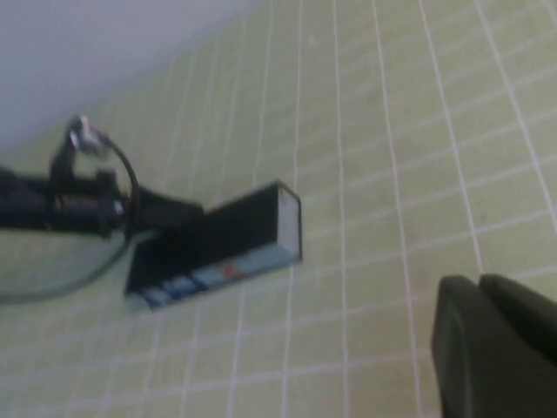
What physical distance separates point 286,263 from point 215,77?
0.374 m

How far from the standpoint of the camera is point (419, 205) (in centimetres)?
39.8

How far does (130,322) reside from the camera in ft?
1.720

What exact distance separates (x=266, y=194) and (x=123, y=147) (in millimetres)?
399

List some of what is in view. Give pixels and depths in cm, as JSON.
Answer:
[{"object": "case", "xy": [228, 245], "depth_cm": 43.7}]

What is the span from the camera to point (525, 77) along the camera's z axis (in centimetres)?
40.4

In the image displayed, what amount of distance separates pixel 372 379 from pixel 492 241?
0.119 m

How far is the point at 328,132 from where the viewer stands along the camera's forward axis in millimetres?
509

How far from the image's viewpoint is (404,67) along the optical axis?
1.622 ft

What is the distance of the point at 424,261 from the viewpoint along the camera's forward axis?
37.0 cm

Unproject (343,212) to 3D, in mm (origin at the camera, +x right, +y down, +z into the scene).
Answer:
(56, -7, 441)

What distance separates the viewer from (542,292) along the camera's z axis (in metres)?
0.313

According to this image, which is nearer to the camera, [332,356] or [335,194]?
[332,356]

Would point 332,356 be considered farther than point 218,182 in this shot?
No

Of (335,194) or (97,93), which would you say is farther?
(97,93)

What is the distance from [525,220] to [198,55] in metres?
0.574

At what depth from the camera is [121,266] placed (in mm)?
584

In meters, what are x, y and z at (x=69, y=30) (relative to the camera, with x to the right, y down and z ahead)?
(-0.297, -0.272, 0.761)
